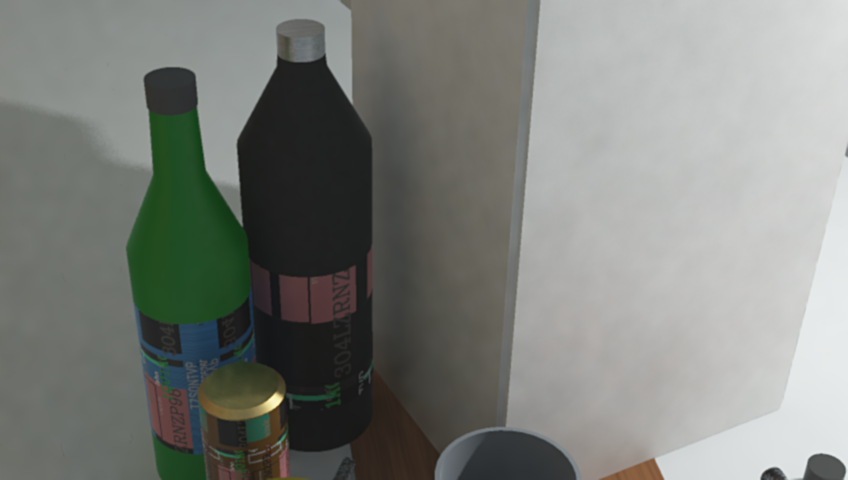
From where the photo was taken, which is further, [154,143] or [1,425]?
[1,425]

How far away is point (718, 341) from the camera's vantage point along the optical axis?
814 mm

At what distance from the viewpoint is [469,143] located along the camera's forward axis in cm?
68.7

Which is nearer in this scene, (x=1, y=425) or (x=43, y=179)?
(x=1, y=425)

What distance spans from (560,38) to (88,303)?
0.55 metres

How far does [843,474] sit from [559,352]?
236 mm

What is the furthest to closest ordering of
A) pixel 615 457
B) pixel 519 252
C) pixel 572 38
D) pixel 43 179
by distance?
pixel 43 179
pixel 615 457
pixel 519 252
pixel 572 38

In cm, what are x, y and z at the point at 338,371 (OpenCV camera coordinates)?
(-6.0, 9.2, 81.1)

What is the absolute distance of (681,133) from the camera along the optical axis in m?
0.69

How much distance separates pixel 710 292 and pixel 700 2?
0.721 ft

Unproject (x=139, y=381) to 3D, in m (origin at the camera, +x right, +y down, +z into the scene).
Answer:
(-0.223, 0.111, 0.909)

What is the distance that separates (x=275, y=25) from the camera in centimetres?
151.3

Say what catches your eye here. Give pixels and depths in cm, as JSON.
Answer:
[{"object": "bottle", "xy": [310, 241], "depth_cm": 74.6}]

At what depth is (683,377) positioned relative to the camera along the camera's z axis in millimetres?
816

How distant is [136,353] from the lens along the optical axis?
3.076 ft

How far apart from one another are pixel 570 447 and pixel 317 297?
20.1cm

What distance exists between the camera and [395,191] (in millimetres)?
803

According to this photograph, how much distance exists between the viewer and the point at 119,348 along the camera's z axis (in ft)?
3.09
